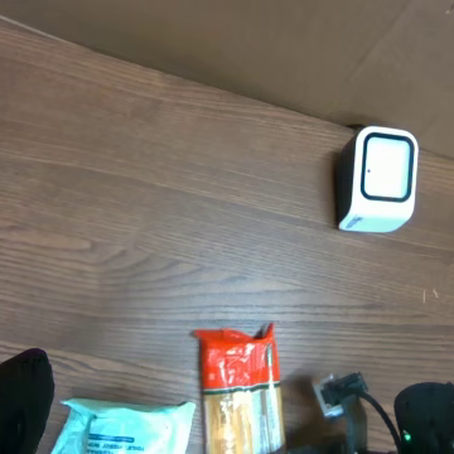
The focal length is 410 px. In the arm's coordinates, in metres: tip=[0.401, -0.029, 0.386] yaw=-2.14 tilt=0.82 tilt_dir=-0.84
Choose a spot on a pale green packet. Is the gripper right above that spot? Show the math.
Pale green packet: at (110, 428)
Spot straight below the gripper: (161, 365)
Offset right in the image ≈ -0.046 m
Offset up in the image ≈ -0.060 m
Image right, in the arm's axes = (cos(yaw), sin(yaw)) = (cos(-2.14), sin(-2.14)) = (-0.539, -0.842)
Image up, in the arm's axes = (-sin(yaw), cos(yaw)) = (0.842, -0.539)
Move = offset right · image right + offset up · image up = -0.046 · (-0.539, -0.842) + (-0.060) · (0.842, -0.539) = (-0.026, 0.071) m
Goal = tip + move = (0.401, -0.029) + (-0.026, 0.071) = (0.375, 0.042) m
Distance to move = √((-0.026)² + 0.071²) = 0.076 m
Lined up (within 0.02 m)? 0.076 ≥ 0.02, so no
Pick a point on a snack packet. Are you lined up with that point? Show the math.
Snack packet: at (238, 357)
Spot straight below the gripper: (161, 365)
Offset right in the image ≈ 0.088 m
Offset up in the image ≈ 0.010 m
Image right, in the arm's axes = (cos(yaw), sin(yaw)) = (cos(-2.14), sin(-2.14)) = (-0.539, -0.842)
Image up, in the arm's axes = (-sin(yaw), cos(yaw)) = (0.842, -0.539)
Move = offset right · image right + offset up · image up = 0.088 · (-0.539, -0.842) + 0.010 · (0.842, -0.539) = (-0.039, -0.079) m
Goal = tip + move = (0.401, -0.029) + (-0.039, -0.079) = (0.362, -0.108) m
Distance to move = √((-0.039)² + (-0.079)²) = 0.088 m
Lined up (within 0.02 m)? 0.088 ≥ 0.02, so no
